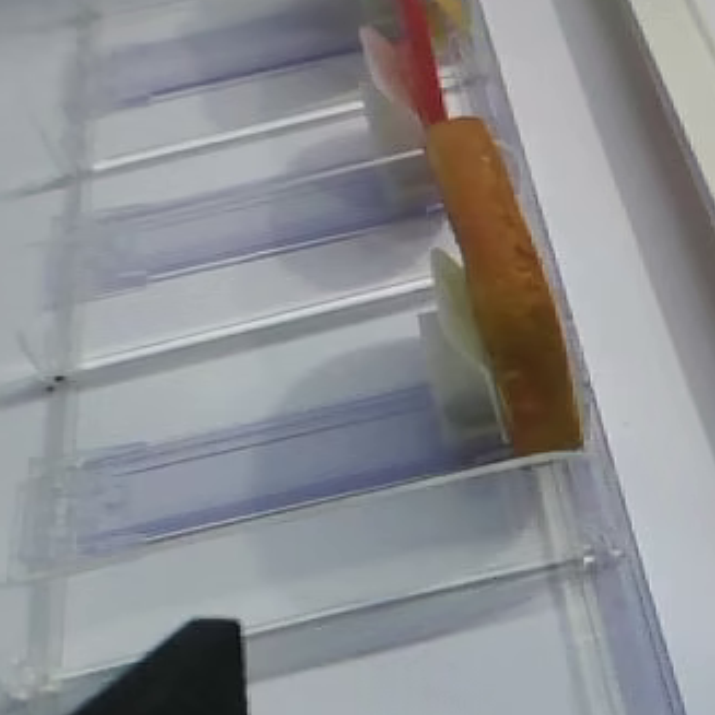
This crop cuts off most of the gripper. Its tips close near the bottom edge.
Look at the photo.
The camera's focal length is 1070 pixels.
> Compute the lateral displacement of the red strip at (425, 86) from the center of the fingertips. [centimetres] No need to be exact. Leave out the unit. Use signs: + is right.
-2
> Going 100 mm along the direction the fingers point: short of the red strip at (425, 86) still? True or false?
true
